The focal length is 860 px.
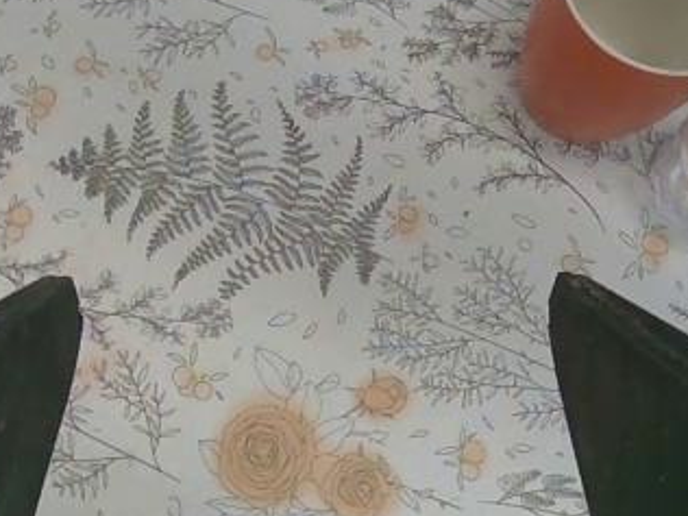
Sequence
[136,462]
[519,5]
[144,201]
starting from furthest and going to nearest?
[519,5]
[144,201]
[136,462]

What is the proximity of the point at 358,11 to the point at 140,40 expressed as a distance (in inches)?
4.29

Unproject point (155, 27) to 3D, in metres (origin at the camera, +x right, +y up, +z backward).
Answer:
(-0.093, 0.114, -0.412)

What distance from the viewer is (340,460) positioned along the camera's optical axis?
0.371 m

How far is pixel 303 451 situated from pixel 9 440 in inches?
10.30

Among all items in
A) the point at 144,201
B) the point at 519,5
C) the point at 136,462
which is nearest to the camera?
the point at 136,462

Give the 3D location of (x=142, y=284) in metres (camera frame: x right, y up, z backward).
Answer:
(-0.090, -0.011, -0.383)

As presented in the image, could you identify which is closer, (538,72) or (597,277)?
(538,72)

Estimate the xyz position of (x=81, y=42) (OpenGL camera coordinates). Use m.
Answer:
(-0.128, 0.105, -0.407)

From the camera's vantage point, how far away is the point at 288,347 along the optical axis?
1.249ft

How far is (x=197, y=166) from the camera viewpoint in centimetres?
39.7

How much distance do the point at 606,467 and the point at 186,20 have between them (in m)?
0.344

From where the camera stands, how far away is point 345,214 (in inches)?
15.62

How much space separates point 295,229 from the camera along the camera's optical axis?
1.290 feet

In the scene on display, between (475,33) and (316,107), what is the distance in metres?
0.090

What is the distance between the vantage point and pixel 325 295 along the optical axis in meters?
0.387

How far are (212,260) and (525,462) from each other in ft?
0.533

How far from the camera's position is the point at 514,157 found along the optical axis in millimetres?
409

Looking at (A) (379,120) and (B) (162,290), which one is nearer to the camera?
(B) (162,290)

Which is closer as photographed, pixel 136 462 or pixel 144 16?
pixel 136 462

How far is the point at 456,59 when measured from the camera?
1.377 ft

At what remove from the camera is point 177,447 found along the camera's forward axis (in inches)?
14.47

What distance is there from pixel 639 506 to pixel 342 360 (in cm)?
27.2
